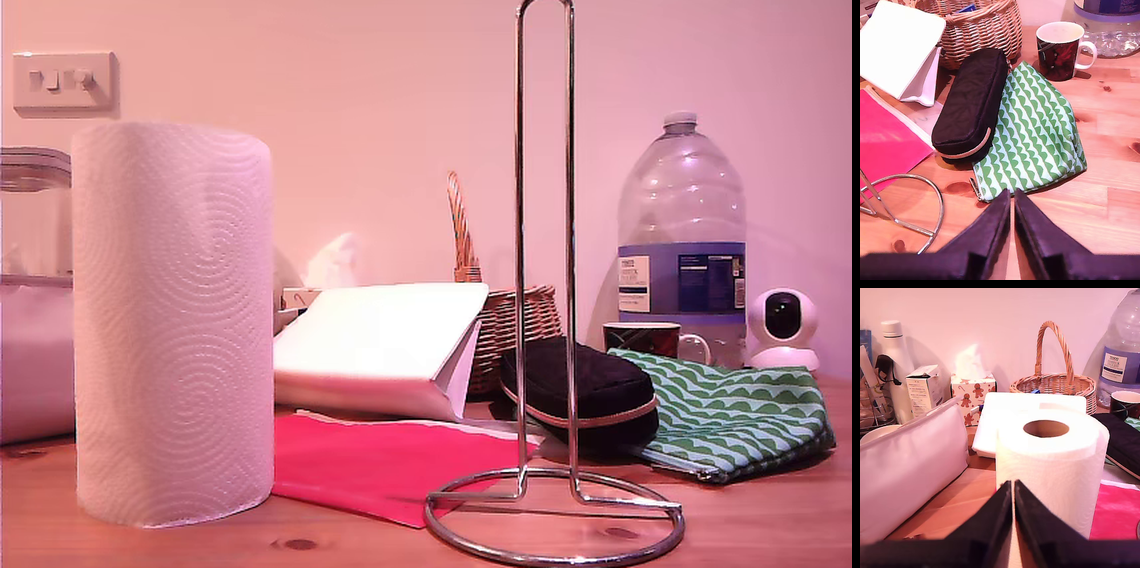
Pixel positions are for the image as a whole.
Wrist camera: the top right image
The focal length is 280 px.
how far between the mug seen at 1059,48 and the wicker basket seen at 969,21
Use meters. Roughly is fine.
0.16 meters
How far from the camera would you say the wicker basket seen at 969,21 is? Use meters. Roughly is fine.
0.48 meters
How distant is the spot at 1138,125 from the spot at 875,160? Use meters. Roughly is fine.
0.39 meters
